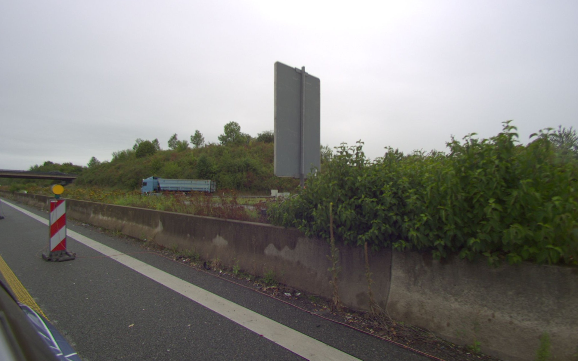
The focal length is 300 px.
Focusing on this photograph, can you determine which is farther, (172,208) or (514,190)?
(172,208)

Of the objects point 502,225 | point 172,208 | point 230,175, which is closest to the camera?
point 502,225

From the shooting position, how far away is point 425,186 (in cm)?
340

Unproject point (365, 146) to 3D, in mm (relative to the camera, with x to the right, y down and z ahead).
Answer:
(1046, -419, 3910)

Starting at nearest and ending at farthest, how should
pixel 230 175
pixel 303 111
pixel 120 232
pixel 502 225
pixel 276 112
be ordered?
pixel 502 225 → pixel 276 112 → pixel 303 111 → pixel 120 232 → pixel 230 175

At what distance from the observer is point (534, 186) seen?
2.53m

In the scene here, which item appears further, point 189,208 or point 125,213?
point 125,213

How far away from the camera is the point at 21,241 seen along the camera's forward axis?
798 cm

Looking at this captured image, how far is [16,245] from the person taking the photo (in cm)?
745

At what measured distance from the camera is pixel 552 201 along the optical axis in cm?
233

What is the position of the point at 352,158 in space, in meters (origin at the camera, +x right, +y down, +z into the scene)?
(0.88, -0.27, 3.87)

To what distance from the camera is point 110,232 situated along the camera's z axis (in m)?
9.16

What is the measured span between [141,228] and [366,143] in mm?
6693

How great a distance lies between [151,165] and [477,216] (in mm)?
85746

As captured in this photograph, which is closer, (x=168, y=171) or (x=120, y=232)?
(x=120, y=232)

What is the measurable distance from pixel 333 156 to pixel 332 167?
0.15 m

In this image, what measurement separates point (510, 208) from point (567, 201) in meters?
0.36

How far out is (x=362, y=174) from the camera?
365 cm

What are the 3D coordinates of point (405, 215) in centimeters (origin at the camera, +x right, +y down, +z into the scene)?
(125, 36, 313)

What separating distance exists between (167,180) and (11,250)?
51.1m

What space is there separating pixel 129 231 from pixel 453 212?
8181mm

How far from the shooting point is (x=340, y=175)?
3749 mm

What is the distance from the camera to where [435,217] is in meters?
2.80
